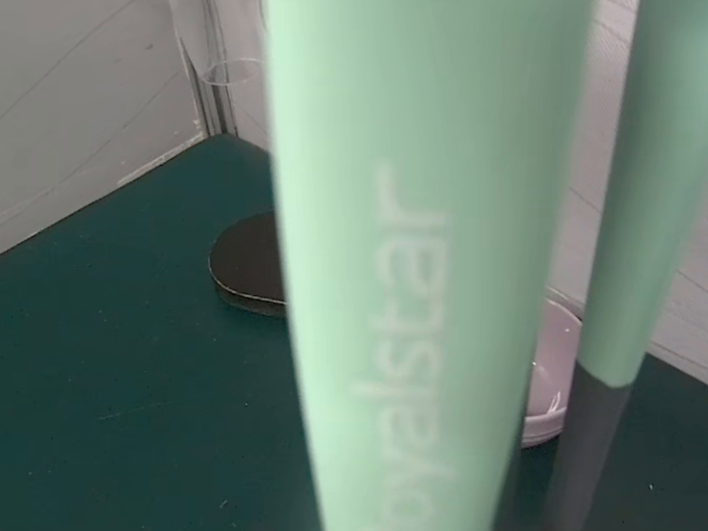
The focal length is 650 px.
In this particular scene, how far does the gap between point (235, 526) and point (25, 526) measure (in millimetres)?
143

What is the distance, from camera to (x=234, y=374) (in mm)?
537

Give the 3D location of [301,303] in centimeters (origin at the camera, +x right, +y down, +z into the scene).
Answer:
(-0.4, 0.3, 5.6)

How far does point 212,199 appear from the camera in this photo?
0.73m

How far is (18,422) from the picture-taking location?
51.1cm

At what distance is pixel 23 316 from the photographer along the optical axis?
60.1cm

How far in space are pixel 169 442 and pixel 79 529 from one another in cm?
7.9

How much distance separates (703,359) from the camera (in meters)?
0.52

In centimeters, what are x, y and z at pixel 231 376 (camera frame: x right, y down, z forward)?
(-9.8, 8.5, 53.5)

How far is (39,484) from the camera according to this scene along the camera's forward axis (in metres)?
0.47

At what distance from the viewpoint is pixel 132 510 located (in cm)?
44.9

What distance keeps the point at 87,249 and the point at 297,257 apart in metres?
0.67

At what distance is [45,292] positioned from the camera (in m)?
0.62
